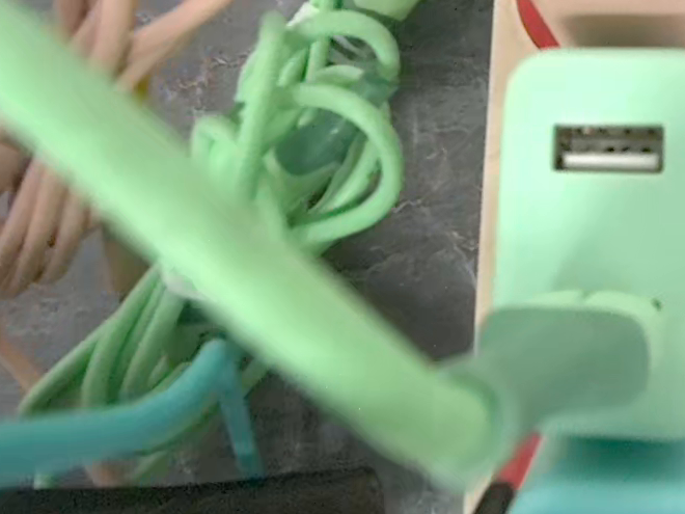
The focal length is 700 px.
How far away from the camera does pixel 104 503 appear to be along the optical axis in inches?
5.49

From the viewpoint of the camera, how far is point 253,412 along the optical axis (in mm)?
181

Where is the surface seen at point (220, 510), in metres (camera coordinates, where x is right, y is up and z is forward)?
(-0.017, -0.038, 0.141)

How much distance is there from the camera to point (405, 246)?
16.4 cm

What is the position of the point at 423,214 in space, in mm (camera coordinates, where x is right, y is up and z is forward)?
(18, 9, 162)

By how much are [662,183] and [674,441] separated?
2.8cm

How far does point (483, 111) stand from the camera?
0.511 feet

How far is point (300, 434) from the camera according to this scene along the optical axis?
0.576ft

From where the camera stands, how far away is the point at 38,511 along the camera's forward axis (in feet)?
0.454

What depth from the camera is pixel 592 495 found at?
0.238 ft

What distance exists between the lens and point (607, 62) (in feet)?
0.240

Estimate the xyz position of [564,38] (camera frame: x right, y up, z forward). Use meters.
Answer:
(0.028, 0.026, 0.087)

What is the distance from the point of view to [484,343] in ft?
0.216
